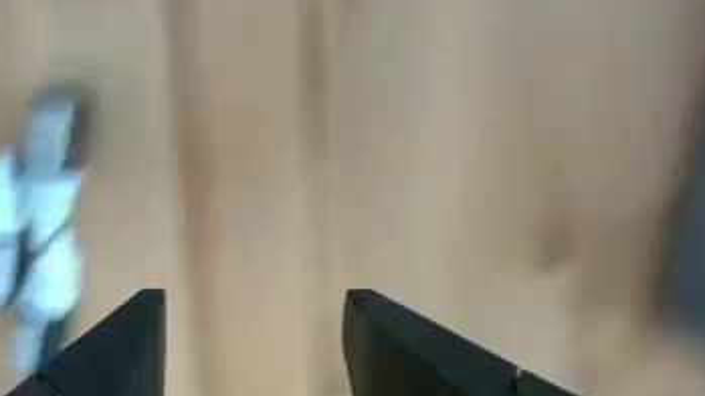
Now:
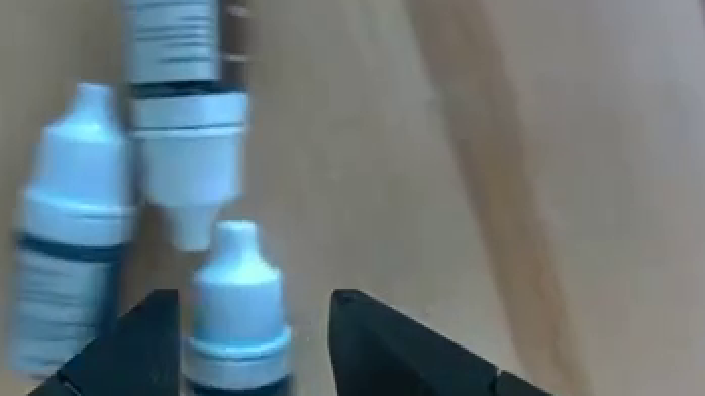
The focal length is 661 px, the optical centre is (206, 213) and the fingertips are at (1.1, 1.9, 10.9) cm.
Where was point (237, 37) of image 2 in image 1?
[80, 150]
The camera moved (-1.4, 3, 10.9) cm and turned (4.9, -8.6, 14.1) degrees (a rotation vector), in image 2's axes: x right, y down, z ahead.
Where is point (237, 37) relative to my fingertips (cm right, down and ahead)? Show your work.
Match in image 1: (80, 150)
Lens distortion: small
With the camera's turn undone = (80, 150) rotated by (-4.9, 8.6, -14.1) degrees = (176, 227)
Parallax in y = 227 − 37 = 190 px
Pixels from centre = 227 − 213 = 14 px
Depth = (focal length × move down − pixels from centre × move ahead) ÷ parallax = (661 × 3 − 14 × 10.9) ÷ 190 = (1983 − 152.6) ÷ 190 = 1830.4 ÷ 190 = 9.6 cm
Right of the camera = (x − centre x) × depth ÷ focal length = (237 − 206) × 9.6 ÷ 661 = 0.5 cm
Down from the camera = (y − centre y) × depth ÷ focal length = (37 − 213) × 9.6 ÷ 661 = -2.6 cm
From the fingertips = (right, down, depth) − fingertips = (0.5, -2.6, 9.6) − (1.1, 1.9, 10.9) = (-0.6, -4.5, -1.3) cm
Between the fingers? no
